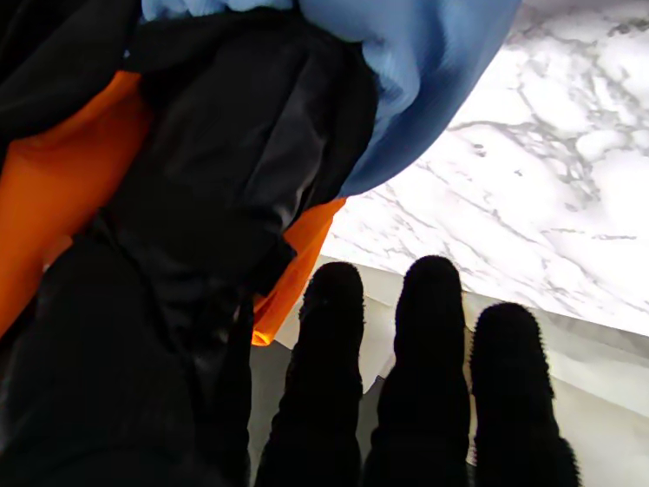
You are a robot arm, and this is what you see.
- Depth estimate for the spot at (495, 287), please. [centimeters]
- Maybe 41.3cm.
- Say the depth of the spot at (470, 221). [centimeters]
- 32.5cm, roughly.
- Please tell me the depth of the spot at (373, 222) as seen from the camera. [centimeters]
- Roughly 42.1cm from the viewpoint.
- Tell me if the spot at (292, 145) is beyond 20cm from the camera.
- no
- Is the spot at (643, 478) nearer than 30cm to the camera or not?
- no
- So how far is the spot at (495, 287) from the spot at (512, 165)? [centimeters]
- It's about 19.2cm.
